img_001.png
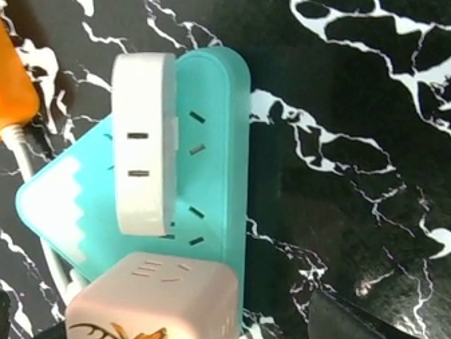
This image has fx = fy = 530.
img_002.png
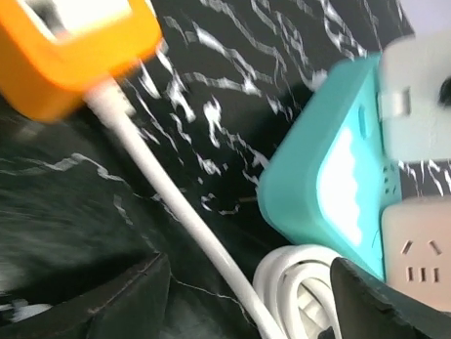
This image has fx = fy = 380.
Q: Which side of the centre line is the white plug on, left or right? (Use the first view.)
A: Left
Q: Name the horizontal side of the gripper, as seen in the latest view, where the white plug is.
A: Right
